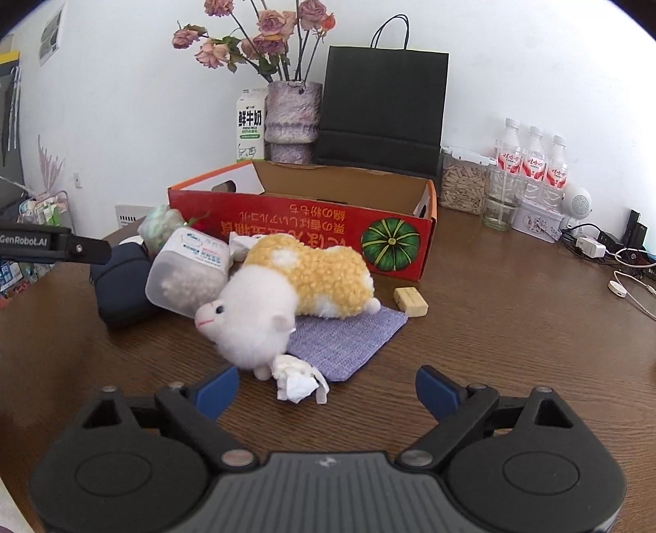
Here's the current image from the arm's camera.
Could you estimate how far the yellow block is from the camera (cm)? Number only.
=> 25.9
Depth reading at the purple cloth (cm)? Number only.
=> 22.4
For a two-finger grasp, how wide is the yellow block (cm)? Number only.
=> 3.4
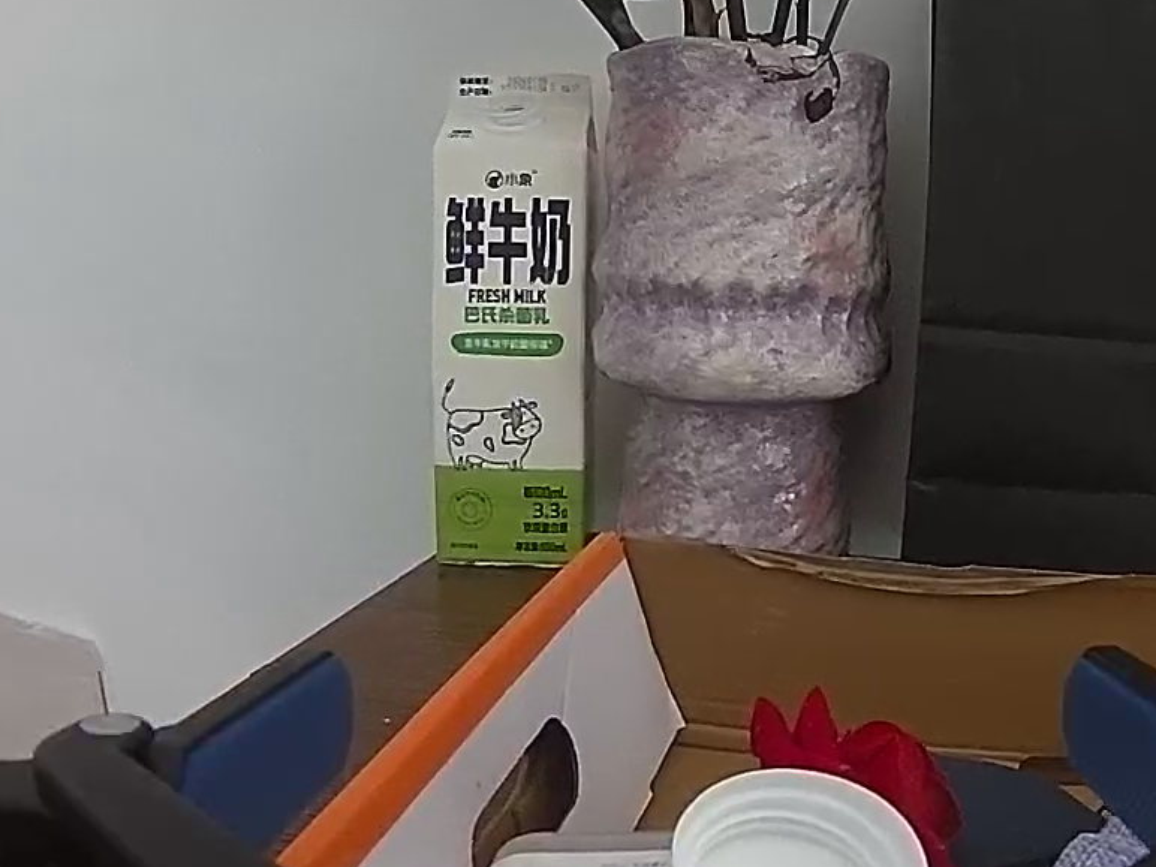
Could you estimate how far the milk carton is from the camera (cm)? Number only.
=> 50.4
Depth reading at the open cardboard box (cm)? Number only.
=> 32.3
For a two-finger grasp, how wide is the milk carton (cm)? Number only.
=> 7.1
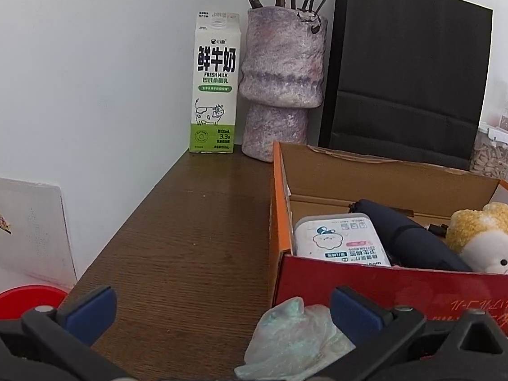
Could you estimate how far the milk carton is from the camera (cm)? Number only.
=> 49.7
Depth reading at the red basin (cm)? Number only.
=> 82.7
